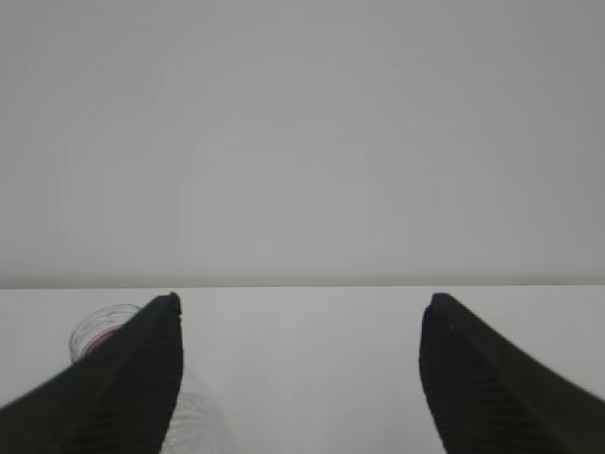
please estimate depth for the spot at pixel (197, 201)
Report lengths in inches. Its depth is about 19.1 in.
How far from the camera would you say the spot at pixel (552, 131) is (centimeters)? I'd say 41.4 cm.
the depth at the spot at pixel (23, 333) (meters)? 0.486 m from the camera.
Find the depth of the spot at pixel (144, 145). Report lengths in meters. 0.451 m from the camera.
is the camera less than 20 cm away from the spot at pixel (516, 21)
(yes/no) No
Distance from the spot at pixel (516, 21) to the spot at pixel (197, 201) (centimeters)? 32.2 cm or so.
